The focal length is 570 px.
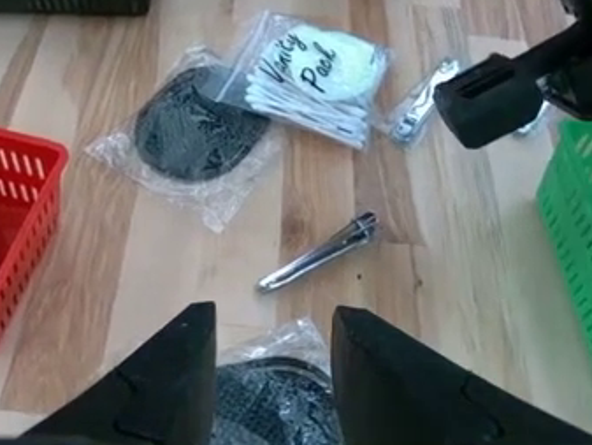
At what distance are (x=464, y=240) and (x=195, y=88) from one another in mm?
190

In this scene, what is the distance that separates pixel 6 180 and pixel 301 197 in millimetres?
170

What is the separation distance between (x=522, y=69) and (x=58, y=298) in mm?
246

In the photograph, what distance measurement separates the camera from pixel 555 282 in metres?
0.343

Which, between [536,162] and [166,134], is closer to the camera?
[166,134]

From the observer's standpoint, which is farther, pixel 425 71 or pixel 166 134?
pixel 425 71

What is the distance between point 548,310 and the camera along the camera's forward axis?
33.3 cm

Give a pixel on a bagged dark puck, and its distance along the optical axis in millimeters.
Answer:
(273, 426), 268 millimeters

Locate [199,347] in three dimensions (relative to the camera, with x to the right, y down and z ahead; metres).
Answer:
(-0.014, 0.018, 0.083)

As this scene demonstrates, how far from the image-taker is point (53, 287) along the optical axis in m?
0.295

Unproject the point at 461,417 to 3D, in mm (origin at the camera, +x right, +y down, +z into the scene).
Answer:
(18, 22, 67)

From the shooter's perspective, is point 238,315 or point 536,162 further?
point 536,162

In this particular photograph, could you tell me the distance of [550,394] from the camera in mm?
308

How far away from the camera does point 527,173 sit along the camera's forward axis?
1.254ft

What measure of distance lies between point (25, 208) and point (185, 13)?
196 mm

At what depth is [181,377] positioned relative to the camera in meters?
0.072

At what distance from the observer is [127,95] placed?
1.218 ft

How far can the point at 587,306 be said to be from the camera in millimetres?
318
